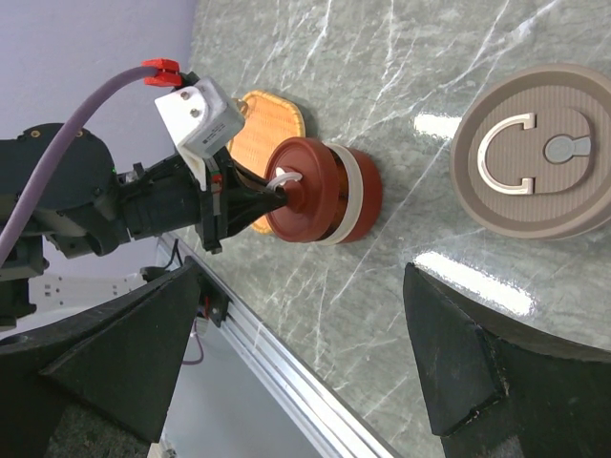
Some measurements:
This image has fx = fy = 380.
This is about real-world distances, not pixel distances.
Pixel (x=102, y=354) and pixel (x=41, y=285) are 20.7 inches apart.
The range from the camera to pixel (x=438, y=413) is 4.2 inches.
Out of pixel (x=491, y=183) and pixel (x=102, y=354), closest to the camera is pixel (x=102, y=354).
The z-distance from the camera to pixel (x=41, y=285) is 19.6 inches.
